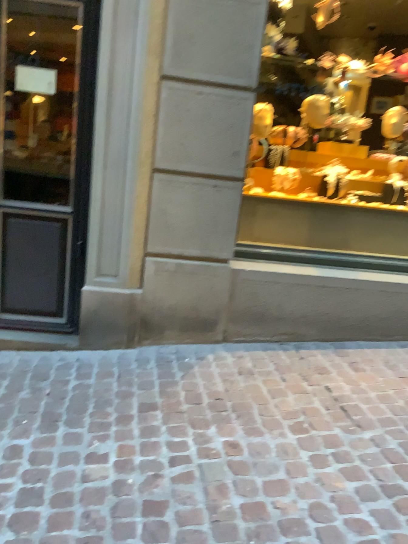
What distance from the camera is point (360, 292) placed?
118 inches

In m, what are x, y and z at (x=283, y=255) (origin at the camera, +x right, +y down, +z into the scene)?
(0.50, -0.10, 3.07)

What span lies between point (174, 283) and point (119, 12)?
1.47 metres

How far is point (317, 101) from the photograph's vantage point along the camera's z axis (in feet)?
10.6

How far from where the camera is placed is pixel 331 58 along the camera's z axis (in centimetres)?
312

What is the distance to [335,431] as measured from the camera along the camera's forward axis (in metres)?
2.10

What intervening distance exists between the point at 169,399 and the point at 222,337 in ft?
2.42

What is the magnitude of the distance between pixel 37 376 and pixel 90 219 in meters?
0.88

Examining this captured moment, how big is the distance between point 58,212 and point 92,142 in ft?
1.50

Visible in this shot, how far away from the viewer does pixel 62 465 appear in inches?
71.8

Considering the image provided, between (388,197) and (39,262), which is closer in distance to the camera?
(39,262)

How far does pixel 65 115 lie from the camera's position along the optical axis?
2648mm

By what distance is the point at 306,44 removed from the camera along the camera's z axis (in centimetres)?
311

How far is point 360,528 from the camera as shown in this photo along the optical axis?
1.59 metres

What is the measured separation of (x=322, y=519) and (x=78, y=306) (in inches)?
68.7

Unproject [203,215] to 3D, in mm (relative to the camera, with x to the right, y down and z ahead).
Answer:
(-1, -326, 2776)

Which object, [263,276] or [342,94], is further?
[342,94]

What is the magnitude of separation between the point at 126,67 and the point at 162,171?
570mm

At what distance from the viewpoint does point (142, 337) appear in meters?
2.88

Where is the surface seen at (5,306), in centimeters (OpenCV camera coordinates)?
(-118, 20, 288)

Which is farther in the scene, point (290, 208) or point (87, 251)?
point (290, 208)

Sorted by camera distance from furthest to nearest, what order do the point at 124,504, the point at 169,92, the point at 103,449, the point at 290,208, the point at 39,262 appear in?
1. the point at 290,208
2. the point at 39,262
3. the point at 169,92
4. the point at 103,449
5. the point at 124,504

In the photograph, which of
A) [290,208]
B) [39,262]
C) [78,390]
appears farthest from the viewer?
[290,208]
